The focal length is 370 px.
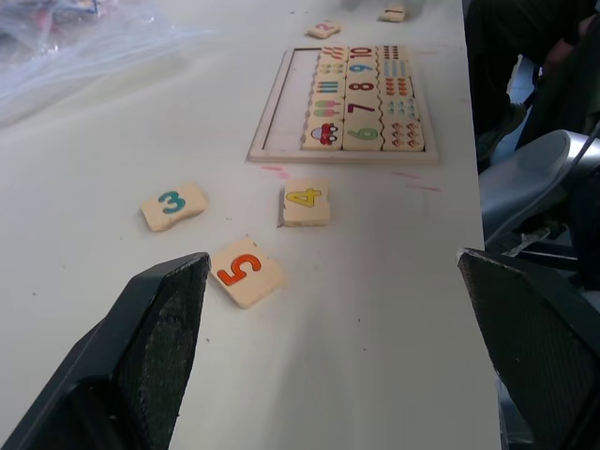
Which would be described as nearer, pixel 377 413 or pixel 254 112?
pixel 377 413

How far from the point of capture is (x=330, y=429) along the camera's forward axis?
0.140 m

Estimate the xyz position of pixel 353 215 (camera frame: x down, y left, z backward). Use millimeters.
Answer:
(-5, -31, -219)

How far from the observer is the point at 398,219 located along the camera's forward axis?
215 millimetres

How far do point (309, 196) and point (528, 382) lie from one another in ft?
0.541

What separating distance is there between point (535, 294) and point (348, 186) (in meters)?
0.172

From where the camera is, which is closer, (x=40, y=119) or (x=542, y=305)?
(x=542, y=305)

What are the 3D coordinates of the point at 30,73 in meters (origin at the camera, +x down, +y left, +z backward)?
(-0.155, 0.280, -0.373)

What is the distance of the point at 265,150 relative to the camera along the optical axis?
0.264 metres

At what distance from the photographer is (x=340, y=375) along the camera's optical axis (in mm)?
154

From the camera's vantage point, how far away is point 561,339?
64mm

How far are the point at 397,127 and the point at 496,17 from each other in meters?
0.857

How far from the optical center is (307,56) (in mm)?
377

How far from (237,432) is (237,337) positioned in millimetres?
40

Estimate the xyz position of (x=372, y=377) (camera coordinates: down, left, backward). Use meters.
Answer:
(0.064, -0.029, -0.153)

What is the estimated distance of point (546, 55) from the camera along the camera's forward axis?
89.4cm

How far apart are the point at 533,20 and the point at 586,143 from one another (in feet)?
2.141

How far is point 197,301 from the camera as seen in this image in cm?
9.2

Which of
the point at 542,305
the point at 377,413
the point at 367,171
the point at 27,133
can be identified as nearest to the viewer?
the point at 542,305

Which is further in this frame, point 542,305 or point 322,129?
point 322,129

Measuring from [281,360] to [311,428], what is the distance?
30 mm

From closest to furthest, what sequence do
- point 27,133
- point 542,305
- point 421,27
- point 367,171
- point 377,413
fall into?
point 542,305 → point 377,413 → point 367,171 → point 27,133 → point 421,27

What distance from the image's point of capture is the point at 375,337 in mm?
165
